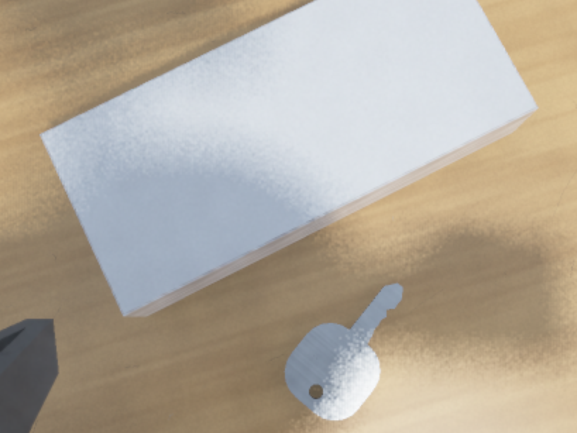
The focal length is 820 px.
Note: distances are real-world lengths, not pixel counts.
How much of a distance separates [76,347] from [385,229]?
0.094 m

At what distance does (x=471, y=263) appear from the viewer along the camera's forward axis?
0.233m

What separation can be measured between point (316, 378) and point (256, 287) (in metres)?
0.031

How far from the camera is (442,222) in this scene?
23.5 cm

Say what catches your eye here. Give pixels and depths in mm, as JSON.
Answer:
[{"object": "block", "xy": [287, 130], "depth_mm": 210}, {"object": "key", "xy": [340, 361], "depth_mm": 228}]

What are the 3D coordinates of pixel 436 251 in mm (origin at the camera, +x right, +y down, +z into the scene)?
(42, 10, 234)

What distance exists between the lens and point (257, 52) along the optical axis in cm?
21.3

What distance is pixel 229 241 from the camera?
207mm

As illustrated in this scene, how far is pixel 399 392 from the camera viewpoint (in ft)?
0.753

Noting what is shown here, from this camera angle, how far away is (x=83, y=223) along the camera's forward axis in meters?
0.209

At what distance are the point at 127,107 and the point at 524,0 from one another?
0.399 ft

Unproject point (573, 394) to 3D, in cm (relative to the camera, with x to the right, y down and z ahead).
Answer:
(7.9, 4.9, 22.8)

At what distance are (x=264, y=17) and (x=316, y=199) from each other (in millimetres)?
68

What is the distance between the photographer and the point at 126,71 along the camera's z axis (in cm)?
24.4

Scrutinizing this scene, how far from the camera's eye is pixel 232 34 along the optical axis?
24.4cm
